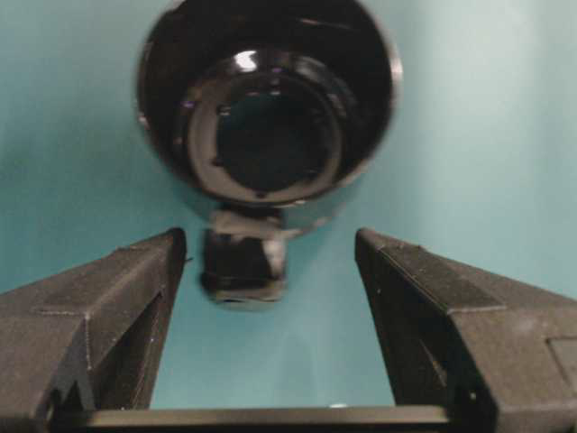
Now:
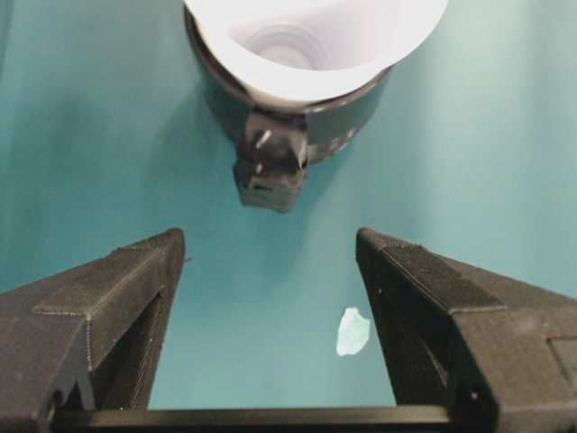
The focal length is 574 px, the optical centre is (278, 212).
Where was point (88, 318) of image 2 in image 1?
on the gripper
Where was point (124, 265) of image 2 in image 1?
on the gripper
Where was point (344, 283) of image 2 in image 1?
[334, 376]
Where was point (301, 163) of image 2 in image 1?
[274, 273]
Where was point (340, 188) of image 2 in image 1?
[328, 262]
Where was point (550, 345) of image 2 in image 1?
on the gripper
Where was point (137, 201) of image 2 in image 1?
hidden
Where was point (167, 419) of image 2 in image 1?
on the gripper
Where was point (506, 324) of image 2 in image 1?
on the gripper
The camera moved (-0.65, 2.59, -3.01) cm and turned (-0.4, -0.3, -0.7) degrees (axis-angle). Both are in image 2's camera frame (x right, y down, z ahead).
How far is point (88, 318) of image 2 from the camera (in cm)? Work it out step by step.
In image 1: it moves with the camera, so can't triangulate
Estimated depth ≈ 8.3 cm
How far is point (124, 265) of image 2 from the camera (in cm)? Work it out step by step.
In image 1: it moves with the camera, so can't triangulate
Estimated depth ≈ 10.9 cm
